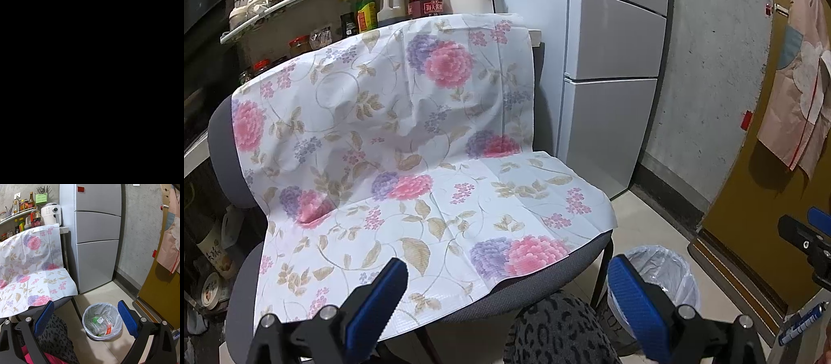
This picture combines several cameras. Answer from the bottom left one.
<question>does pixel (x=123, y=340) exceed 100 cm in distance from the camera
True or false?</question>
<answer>false</answer>
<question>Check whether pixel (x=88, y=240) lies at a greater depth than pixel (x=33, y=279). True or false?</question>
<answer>true</answer>
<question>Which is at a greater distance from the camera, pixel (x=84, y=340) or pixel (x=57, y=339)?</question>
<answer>pixel (x=84, y=340)</answer>
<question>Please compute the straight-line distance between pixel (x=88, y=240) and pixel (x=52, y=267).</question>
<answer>about 37.9 cm</answer>
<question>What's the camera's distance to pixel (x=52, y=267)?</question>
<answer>about 66.1 cm</answer>
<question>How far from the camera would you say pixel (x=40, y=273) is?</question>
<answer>about 60.3 cm</answer>
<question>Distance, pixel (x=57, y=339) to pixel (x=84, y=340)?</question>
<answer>about 45.1 cm</answer>
